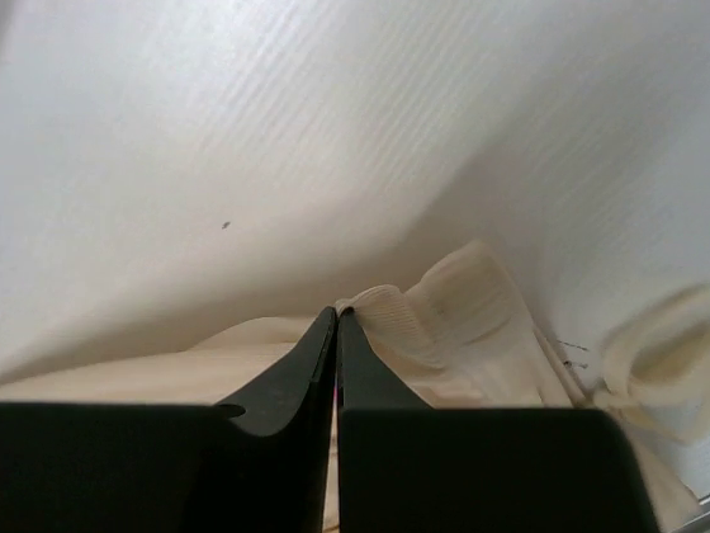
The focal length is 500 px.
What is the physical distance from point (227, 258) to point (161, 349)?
7.2 cm

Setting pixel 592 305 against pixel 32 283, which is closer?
pixel 592 305

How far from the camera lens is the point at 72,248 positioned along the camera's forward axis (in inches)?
9.46

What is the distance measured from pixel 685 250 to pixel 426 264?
10.9 centimetres

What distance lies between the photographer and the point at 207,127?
20.4 cm

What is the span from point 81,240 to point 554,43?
0.728ft

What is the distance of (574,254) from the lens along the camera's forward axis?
0.699ft

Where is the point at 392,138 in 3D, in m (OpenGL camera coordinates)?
(0.015, 0.051, -0.198)

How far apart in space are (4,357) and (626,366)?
334 millimetres

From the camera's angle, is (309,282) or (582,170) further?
(309,282)

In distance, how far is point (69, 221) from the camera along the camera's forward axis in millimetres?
233

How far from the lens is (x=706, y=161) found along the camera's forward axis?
0.618ft

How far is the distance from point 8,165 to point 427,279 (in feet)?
0.639

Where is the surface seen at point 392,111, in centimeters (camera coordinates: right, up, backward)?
(1.5, 6.0, -19.2)

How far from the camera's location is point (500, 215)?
208 mm

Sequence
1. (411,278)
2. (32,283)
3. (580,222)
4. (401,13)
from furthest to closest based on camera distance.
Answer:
(32,283) > (411,278) > (580,222) > (401,13)

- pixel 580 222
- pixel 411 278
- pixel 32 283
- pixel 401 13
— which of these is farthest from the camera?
pixel 32 283

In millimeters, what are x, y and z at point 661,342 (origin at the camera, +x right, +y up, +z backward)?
(144, -35, -230)

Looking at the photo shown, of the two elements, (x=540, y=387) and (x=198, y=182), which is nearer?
(x=198, y=182)

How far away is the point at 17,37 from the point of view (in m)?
0.195

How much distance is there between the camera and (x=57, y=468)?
31 millimetres

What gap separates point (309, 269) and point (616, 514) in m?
0.205

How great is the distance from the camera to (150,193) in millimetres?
221
